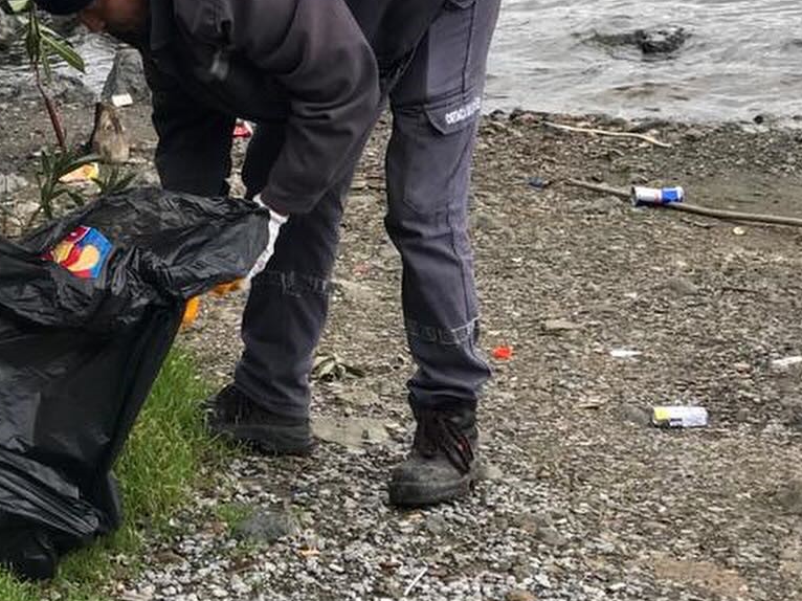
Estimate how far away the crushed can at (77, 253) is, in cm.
447.3
